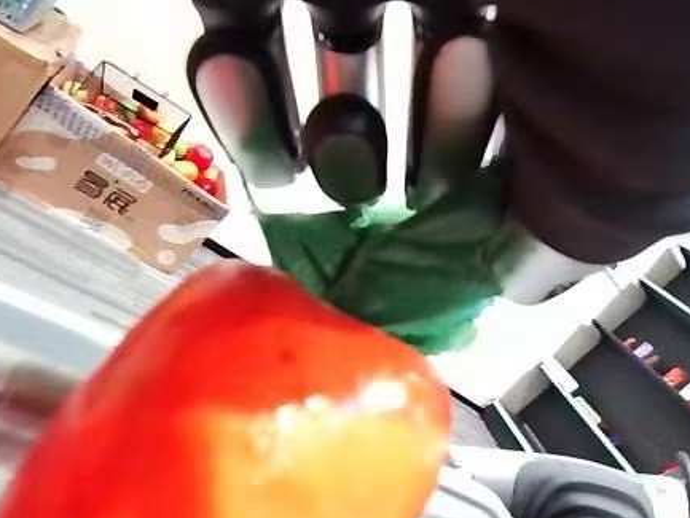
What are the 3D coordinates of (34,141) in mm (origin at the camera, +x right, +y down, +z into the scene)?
(-613, -235, 1066)

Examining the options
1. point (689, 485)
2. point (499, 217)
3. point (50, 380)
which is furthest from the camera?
point (689, 485)

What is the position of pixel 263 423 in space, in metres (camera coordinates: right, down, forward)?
(-0.014, 0.029, 0.088)

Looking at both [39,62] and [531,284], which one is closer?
[531,284]

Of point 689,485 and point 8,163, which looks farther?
point 8,163

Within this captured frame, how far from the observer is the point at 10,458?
0.13m

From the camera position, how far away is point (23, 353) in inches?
5.43

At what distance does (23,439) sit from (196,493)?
7.5 cm

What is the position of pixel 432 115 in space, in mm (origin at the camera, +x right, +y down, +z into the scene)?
(18, -29, 96)

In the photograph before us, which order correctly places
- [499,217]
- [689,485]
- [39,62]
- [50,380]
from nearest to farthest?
[499,217] < [50,380] < [689,485] < [39,62]

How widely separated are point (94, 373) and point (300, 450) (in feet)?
0.17

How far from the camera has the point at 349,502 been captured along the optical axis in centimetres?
9.1

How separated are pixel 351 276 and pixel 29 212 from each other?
47.33 inches

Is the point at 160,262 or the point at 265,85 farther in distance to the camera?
the point at 160,262

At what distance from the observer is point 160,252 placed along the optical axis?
1246 mm

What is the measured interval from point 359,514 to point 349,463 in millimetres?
10

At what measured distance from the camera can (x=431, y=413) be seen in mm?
104

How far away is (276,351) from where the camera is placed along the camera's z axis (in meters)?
0.10

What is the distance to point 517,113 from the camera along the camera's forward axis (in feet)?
0.22

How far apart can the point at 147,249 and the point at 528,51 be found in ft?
4.18

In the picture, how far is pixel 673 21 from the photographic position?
44 millimetres

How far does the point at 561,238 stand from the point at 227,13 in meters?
0.07

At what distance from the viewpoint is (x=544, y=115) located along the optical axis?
0.204 feet
